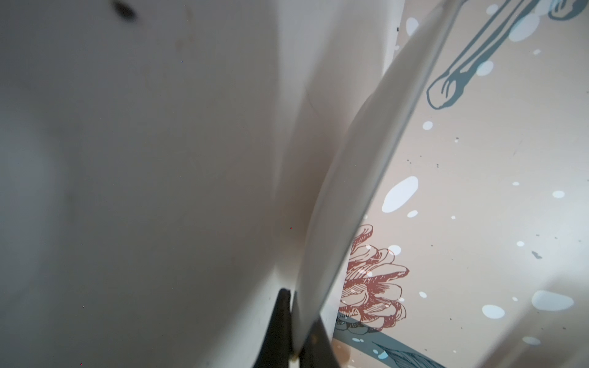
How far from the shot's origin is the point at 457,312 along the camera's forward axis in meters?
0.314

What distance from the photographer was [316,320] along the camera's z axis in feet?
0.236

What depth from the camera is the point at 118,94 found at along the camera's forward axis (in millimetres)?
36

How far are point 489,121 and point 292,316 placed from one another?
27.5 centimetres

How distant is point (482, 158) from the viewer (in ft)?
0.769

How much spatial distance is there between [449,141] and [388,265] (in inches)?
7.99

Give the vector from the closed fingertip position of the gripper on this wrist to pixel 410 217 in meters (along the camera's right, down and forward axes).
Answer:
(0.170, 0.000, 0.204)

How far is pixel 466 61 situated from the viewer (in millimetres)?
212

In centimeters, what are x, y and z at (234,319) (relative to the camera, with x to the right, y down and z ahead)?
(-2.5, 5.5, 8.7)

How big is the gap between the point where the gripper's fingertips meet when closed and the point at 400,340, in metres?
0.427

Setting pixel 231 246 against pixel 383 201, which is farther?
pixel 383 201

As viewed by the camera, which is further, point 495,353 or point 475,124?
point 495,353

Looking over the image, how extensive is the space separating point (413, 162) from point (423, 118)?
53 millimetres

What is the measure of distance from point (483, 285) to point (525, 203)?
12.1 centimetres

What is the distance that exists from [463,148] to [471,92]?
0.187 feet

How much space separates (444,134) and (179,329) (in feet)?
0.966

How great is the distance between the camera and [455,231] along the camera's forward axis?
0.905ft

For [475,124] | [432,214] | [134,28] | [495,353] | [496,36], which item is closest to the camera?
[134,28]

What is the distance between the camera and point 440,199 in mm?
271

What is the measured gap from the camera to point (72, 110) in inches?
1.25

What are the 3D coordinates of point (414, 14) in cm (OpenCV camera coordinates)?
(12.6, -15.9, 21.4)

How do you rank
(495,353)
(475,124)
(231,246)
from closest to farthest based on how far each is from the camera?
(231,246) → (475,124) → (495,353)

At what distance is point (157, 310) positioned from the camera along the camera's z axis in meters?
0.054

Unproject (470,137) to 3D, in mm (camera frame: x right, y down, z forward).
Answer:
(200, -44, 233)

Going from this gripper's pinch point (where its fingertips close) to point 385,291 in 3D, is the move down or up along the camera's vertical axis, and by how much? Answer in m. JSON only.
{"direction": "down", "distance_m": 0.135}

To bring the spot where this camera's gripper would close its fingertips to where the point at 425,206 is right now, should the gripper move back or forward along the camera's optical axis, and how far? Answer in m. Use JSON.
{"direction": "forward", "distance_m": 0.189}

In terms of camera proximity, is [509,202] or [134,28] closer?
[134,28]
